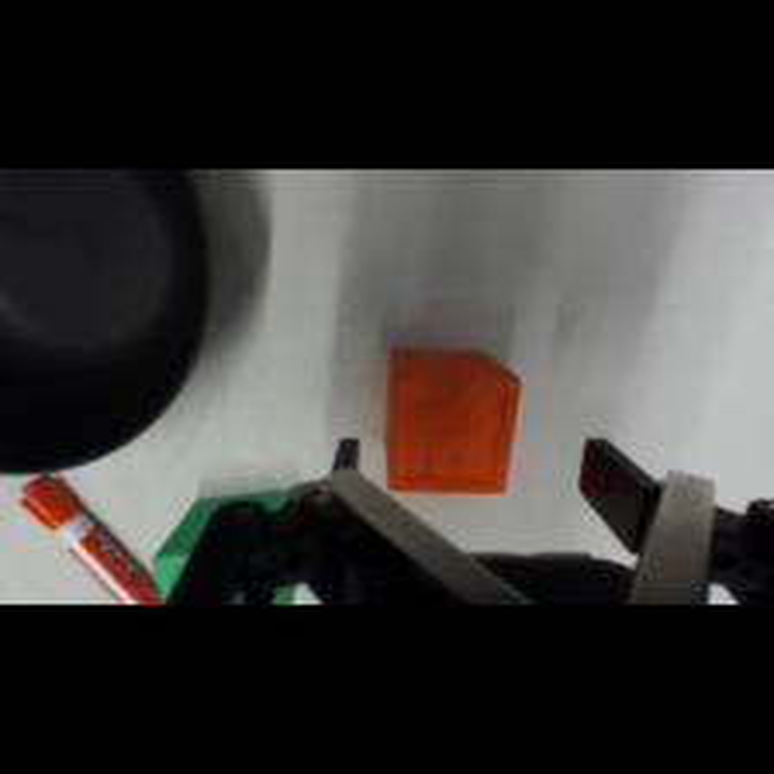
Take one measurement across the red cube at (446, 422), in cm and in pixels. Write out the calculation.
True size ≈ 5.3 cm
Edges: (389, 419), (513, 426)
Size in pixels = √((513 − 389)² + (426 − 419)²) = 124 px
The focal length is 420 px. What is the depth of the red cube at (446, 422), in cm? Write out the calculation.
Depth = focal length × true size / size in pixels = 420 × 5.3 / 124 = 18.0 cm
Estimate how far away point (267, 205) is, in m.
0.198
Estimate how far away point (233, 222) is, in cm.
20.0
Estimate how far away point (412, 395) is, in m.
0.171
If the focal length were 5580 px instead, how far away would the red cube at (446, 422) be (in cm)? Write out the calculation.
Depth = focal length × true size / size in pixels = 5580 × 5.3 / 124 = 238.5 cm
